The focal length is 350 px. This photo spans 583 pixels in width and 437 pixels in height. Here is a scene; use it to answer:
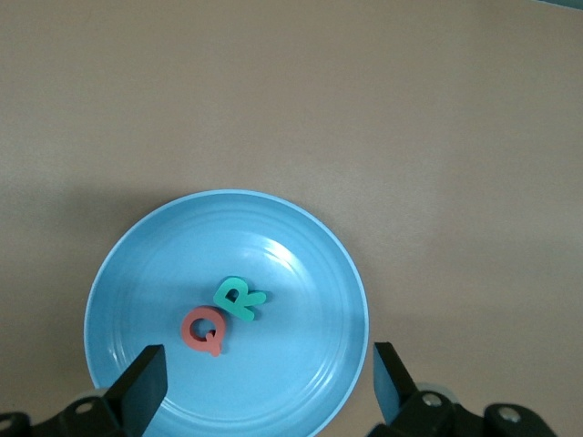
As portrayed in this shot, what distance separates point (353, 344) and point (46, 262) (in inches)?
9.19

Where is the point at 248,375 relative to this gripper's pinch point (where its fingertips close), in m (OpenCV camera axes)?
(-0.023, 0.058, 0.101)

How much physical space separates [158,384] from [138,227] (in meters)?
0.13

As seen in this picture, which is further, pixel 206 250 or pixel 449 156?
pixel 449 156

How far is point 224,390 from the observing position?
0.860 feet

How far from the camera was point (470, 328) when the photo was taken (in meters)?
0.29

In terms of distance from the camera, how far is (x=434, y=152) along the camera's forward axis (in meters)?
0.29

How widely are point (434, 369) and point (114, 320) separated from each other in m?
0.25

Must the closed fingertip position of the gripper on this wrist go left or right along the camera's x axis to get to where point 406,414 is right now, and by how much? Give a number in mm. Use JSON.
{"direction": "right", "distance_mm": 42}

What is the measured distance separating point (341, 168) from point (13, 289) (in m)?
0.26

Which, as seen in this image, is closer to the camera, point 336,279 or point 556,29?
point 336,279

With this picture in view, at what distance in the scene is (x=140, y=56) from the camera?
0.859 ft

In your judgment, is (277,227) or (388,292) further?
(388,292)

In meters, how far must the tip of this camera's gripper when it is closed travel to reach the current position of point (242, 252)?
0.11

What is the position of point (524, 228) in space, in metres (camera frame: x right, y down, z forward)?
(0.196, 0.007, 0.298)

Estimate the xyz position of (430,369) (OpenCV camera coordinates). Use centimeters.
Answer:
(11.3, 12.3, 28.8)

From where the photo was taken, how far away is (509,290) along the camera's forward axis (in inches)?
11.66

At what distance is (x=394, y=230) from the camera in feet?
0.93

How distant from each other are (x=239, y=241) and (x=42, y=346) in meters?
0.16

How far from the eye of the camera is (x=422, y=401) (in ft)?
0.34

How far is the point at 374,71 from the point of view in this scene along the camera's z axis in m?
0.28

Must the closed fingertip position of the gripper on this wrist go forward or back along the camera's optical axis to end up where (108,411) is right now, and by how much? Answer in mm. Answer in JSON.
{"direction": "back", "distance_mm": 61}

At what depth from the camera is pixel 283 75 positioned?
274 millimetres

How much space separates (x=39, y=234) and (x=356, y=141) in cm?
24.7

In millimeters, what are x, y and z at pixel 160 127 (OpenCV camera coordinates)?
(-100, -70, 264)
